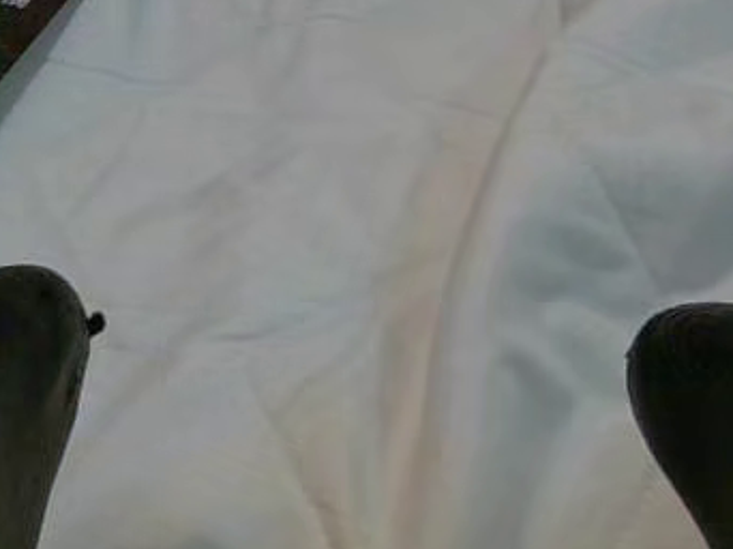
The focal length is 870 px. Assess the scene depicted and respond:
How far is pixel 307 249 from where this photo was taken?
0.744ft

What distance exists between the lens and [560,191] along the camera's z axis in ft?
0.710

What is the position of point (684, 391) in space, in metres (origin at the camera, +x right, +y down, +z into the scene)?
(0.033, 0.012, 0.094)

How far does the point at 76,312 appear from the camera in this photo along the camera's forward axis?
0.327ft

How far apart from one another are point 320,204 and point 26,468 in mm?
158

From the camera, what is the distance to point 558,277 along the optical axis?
0.210 metres

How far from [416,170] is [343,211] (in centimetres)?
2.4

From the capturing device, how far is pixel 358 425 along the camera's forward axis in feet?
0.647

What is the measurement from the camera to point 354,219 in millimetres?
232

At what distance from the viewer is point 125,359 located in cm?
20.9

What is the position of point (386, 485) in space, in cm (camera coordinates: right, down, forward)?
(0.4, 4.6, 19.0)

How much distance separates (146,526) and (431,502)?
62 mm

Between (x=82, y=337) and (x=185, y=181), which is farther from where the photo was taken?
(x=185, y=181)

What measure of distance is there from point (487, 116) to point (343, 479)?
0.114 meters

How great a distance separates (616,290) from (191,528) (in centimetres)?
11.2

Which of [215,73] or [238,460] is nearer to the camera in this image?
[238,460]

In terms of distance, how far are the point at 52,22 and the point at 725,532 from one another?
26.0 cm

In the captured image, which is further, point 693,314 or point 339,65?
point 339,65

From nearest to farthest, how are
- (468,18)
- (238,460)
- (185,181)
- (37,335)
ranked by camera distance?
(37,335) → (238,460) → (185,181) → (468,18)

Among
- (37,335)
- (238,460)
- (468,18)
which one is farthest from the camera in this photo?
(468,18)

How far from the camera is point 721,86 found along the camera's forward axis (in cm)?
23.6

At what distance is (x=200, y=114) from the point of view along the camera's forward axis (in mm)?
258

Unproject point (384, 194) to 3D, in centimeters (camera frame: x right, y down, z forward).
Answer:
(0.4, -2.1, 23.6)
